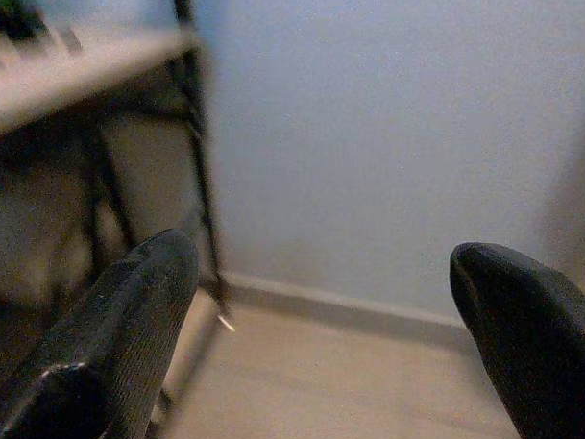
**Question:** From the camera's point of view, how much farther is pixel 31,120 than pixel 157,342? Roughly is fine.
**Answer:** Roughly 0.30 m.

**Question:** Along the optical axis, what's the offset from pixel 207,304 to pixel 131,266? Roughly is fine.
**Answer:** Roughly -0.88 m.

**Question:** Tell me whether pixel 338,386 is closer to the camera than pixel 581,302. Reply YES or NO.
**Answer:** NO.

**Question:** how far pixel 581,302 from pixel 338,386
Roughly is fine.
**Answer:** Roughly 0.88 m.

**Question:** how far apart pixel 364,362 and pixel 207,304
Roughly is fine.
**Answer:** Roughly 0.40 m.

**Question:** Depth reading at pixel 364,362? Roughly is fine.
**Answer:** Roughly 0.91 m.

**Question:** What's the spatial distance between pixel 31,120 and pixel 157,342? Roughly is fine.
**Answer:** Roughly 0.39 m.

